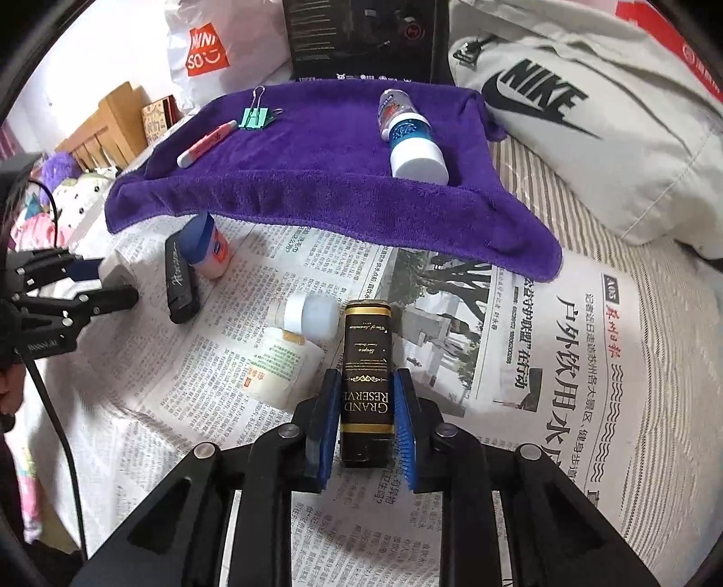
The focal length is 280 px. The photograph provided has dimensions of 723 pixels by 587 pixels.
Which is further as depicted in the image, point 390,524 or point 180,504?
point 390,524

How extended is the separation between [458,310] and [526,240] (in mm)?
57

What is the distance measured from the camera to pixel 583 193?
17.9 centimetres

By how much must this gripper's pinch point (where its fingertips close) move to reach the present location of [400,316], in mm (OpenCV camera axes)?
(16, -32, 14)

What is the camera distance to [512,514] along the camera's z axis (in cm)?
5.0

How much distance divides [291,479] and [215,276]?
0.136m

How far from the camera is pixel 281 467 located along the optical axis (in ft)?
0.201

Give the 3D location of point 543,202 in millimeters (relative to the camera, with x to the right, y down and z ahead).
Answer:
(147, -88, 186)

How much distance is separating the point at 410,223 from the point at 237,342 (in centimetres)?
11.7

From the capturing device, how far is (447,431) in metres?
0.075

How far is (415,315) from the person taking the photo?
0.467ft

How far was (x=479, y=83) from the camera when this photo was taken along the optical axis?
0.705 feet

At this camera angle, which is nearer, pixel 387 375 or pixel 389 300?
pixel 387 375

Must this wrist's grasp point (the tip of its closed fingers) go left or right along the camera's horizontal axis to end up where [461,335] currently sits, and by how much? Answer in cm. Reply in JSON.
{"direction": "right", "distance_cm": 4.7}

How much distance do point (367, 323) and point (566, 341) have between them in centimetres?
11.3

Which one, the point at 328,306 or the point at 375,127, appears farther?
the point at 375,127

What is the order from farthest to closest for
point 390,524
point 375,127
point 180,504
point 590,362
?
point 375,127
point 590,362
point 390,524
point 180,504

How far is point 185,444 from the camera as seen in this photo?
0.106 m

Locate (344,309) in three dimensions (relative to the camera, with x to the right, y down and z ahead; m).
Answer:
(-0.012, 0.001, 0.146)

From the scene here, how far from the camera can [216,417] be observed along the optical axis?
11.9 cm

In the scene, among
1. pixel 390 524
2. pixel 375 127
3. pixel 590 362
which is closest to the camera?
pixel 390 524

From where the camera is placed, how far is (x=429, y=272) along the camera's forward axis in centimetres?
15.3

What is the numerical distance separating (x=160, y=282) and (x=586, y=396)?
0.937 ft

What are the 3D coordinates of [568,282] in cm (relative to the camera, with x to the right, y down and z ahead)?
(12.7, -1.6, 14.1)

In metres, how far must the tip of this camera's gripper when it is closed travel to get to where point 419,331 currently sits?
0.036

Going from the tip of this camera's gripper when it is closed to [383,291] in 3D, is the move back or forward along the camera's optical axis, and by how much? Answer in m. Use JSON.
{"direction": "forward", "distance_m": 0.021}

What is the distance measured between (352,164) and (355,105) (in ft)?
0.427
